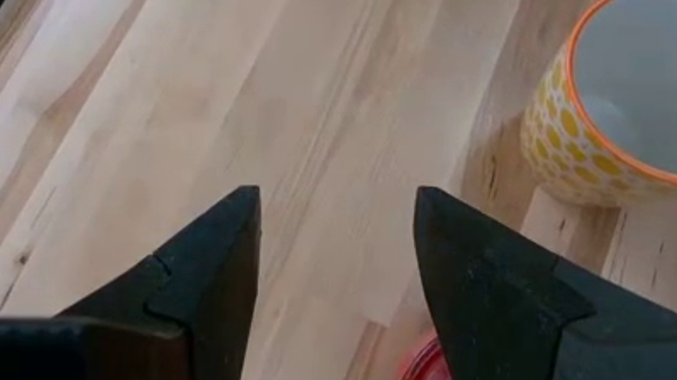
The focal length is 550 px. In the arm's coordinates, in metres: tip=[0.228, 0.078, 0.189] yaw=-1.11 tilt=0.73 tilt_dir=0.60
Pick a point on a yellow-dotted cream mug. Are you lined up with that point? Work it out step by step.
Yellow-dotted cream mug: pixel (671, 109)
Going straight down, the gripper lands at: (362, 286)
Error right in the image ≈ 0.156 m
Error up in the image ≈ 0.079 m
Image right, in the arm's axes = (cos(yaw), sin(yaw)) = (cos(-1.11), sin(-1.11)) = (0.445, -0.896)
Image up, in the arm's axes = (-sin(yaw), cos(yaw)) = (0.896, 0.445)
Move = error right × image right + error up × image up = 0.156 × (0.445, -0.896) + 0.079 × (0.896, 0.445) = (0.140, -0.105) m
Target = tip + move = (0.228, 0.078) + (0.140, -0.105) = (0.368, -0.027) m
Length of the move = √(0.140² + (-0.105)²) = 0.175 m
Lined up (within 0.02 m)? 0.175 ≥ 0.02, so no
